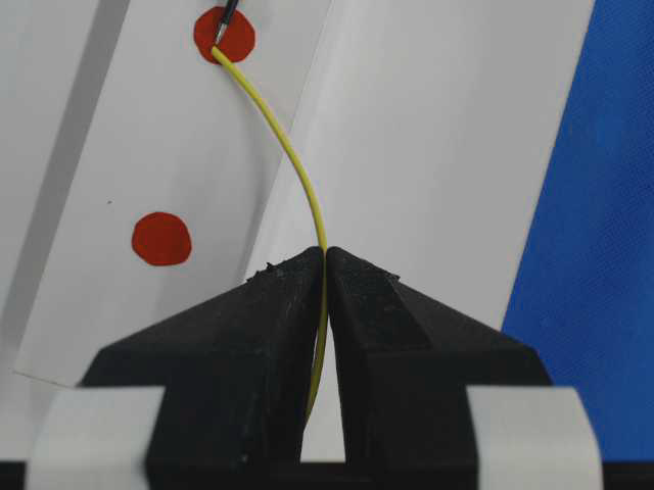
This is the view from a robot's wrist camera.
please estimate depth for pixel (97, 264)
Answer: approx. 18 centimeters
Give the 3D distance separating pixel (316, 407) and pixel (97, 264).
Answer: approx. 9 centimeters
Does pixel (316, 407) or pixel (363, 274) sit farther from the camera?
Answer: pixel (316, 407)
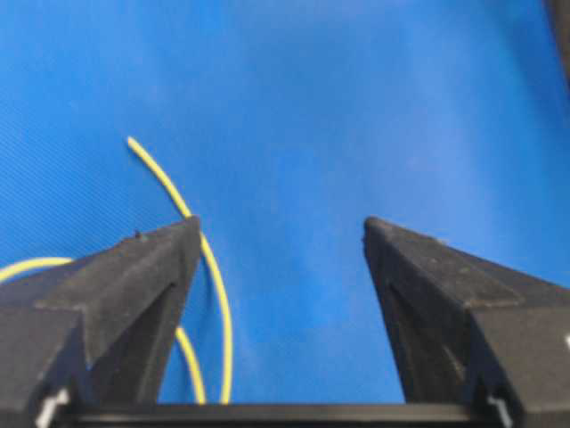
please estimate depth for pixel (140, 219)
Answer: approx. 21 centimeters
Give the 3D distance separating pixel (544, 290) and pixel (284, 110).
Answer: approx. 16 centimeters
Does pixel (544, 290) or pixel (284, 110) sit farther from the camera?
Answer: pixel (284, 110)
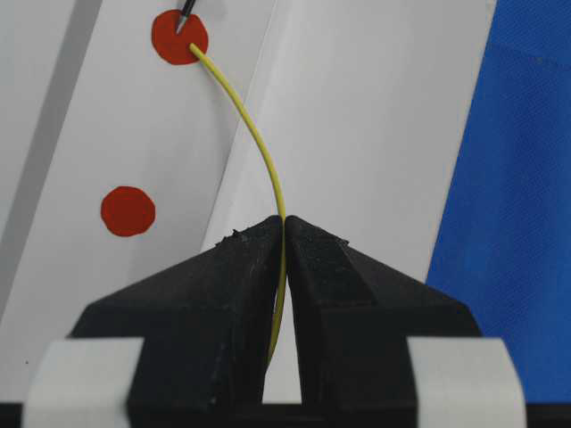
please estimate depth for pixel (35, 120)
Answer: approx. 20 centimeters
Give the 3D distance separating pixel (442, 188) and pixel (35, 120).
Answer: approx. 15 centimeters
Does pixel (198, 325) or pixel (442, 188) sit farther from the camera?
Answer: pixel (442, 188)
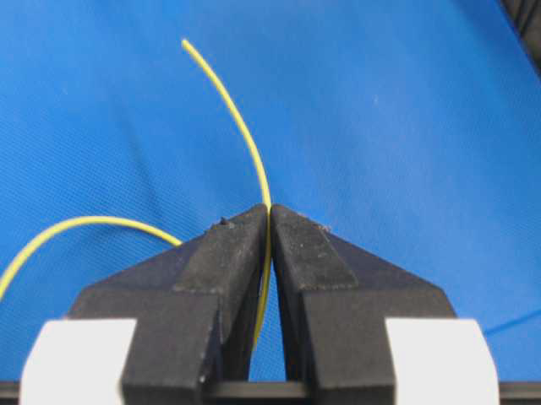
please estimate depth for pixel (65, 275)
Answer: approx. 21 centimeters
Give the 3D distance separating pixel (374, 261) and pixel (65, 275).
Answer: approx. 15 centimeters
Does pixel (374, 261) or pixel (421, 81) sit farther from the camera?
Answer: pixel (421, 81)
